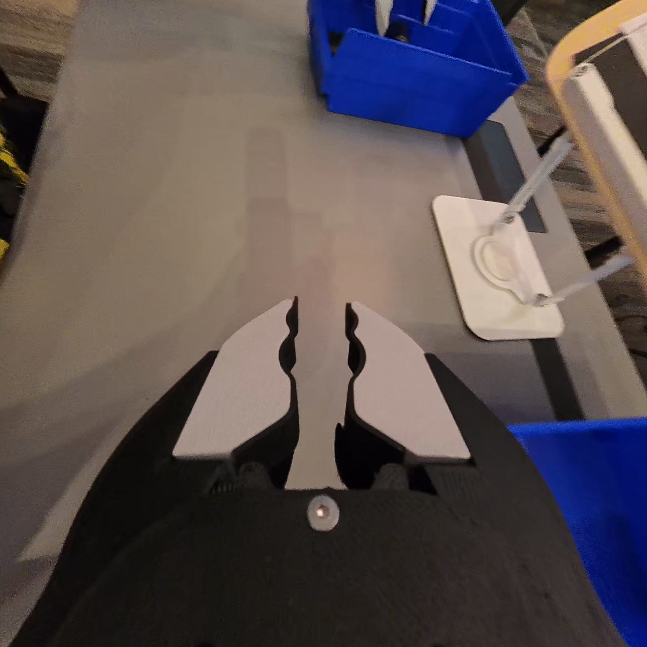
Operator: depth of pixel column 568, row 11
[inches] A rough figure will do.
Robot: 124
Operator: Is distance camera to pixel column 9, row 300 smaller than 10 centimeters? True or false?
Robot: False.
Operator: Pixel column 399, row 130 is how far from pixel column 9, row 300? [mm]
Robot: 531
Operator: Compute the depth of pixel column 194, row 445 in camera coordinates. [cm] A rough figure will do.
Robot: 6
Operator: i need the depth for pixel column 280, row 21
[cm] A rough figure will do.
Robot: 45
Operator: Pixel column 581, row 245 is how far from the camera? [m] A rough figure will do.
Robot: 1.75
